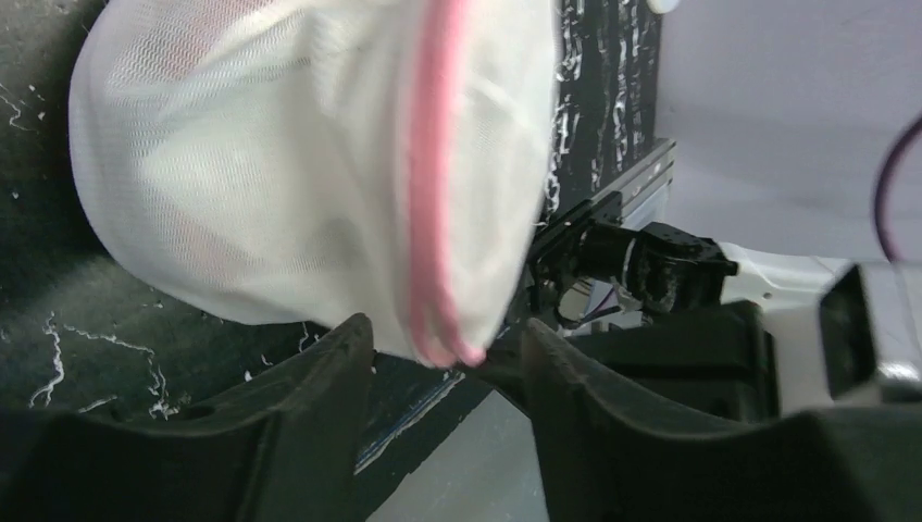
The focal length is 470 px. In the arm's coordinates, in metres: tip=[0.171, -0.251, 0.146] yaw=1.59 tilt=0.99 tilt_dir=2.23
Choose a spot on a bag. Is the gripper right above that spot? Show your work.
Bag: pixel (331, 95)
Where the gripper would land: (424, 313)
Offset right in the image: about -0.011 m
Offset up in the image: about 0.068 m
Image right, in the arm's axes = (cos(yaw), sin(yaw)) = (cos(1.59), sin(1.59)) = (-0.019, 1.000)
Image up, in the arm's axes = (-sin(yaw), cos(yaw)) = (-1.000, -0.019)
Move = offset right * image right + offset up * image up = -0.011 * (-0.019, 1.000) + 0.068 * (-1.000, -0.019) = (-0.068, -0.012) m
Goal = tip + move = (0.171, -0.251) + (-0.068, -0.012) = (0.103, -0.263) m
Length of the move = sqrt((-0.068)^2 + (-0.012)^2) = 0.069 m
Lined up (within 0.02 m)? 0.069 >= 0.02, so no
